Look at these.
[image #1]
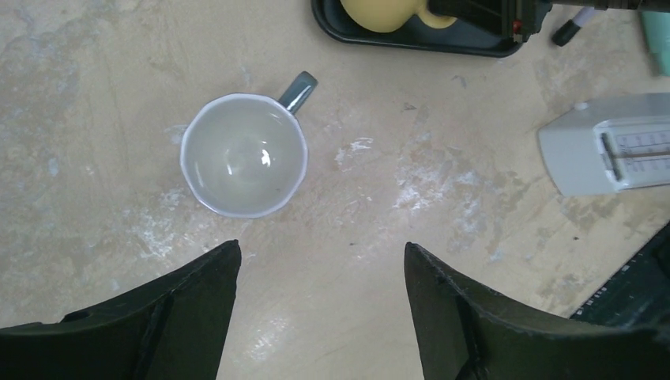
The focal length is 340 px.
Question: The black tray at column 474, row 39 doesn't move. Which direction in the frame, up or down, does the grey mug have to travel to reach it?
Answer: Up.

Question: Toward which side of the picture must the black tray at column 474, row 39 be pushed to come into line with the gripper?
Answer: Left.

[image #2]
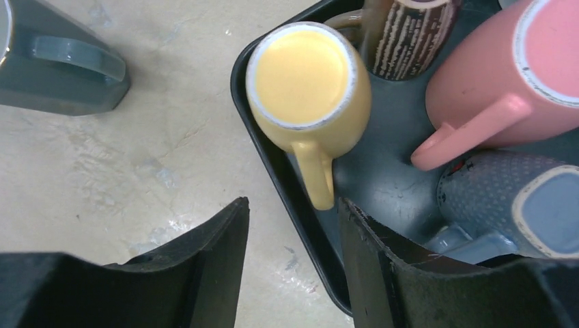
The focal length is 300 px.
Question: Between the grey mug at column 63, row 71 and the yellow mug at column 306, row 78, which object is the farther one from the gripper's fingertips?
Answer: The grey mug.

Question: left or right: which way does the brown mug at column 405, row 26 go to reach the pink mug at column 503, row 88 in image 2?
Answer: Right.

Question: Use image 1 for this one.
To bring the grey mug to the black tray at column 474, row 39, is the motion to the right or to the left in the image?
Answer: Right.

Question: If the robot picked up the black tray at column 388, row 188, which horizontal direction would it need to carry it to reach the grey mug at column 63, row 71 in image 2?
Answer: Left.

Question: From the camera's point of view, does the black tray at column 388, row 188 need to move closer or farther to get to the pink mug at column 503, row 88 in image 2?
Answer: Closer.

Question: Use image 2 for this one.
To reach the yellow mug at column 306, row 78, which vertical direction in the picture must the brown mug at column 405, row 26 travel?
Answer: Down.

